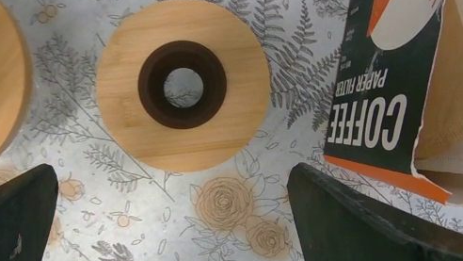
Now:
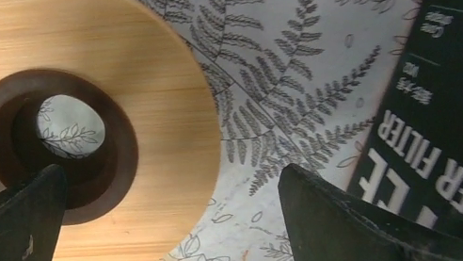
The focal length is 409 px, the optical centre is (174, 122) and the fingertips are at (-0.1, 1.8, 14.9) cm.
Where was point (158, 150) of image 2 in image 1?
[237, 82]
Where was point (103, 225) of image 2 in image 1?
[206, 130]
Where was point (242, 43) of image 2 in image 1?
[274, 39]
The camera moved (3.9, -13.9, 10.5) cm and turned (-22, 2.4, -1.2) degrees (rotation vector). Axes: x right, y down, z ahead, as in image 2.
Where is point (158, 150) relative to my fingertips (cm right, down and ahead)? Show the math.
Match in image 1: (237, 82)
Lens distortion: small
Without the rotation = (237, 82) rotated by (22, -2.4, 1.2) degrees = (229, -89)
Shift in y = -89 - 150 = -239 px
Pixels from centre = -89 - 122 = -211 px
Depth = (focal length · move down - pixels from centre · move ahead) / shift = (409 · (-13.9) - (-211) · 10.5) / (-239) = (-5685.1 - (-2215.5)) / (-239) = -3469.6 / (-239) = 14.5 cm
Right of the camera = (x - centre x) · depth / focal length = (158 - 174) · 14.5 / 409 = -0.6 cm
Down from the camera = (y - centre y) · depth / focal length = (150 - 122) · 14.5 / 409 = 1.0 cm
From the fingertips = (right, down, depth) - fingertips = (-0.6, 1.0, 14.5) - (-0.1, 1.8, 14.9) = (-0.5, -0.8, -0.4) cm
Between the fingers? yes
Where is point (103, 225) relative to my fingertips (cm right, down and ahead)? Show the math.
Match in image 1: (206, 130)
Lens distortion: small
Without the rotation = (206, 130) rotated by (22, -2.4, 1.2) degrees = (192, -33)
Shift in y = -33 - 225 = -258 px
Pixels from centre = -33 - 122 = -155 px
Depth = (focal length · move down - pixels from centre · move ahead) / shift = (409 · (-13.9) - (-155) · 10.5) / (-258) = (-5685.1 - (-1627.5)) / (-258) = -4057.6 / (-258) = 15.7 cm
Right of the camera = (x - centre x) · depth / focal length = (103 - 174) · 15.7 / 409 = -2.7 cm
Down from the camera = (y - centre y) · depth / focal length = (225 - 122) · 15.7 / 409 = 4.0 cm
From the fingertips = (right, down, depth) - fingertips = (-2.7, 4.0, 15.7) - (-0.1, 1.8, 14.9) = (-2.6, 2.2, 0.8) cm
Between the fingers? no
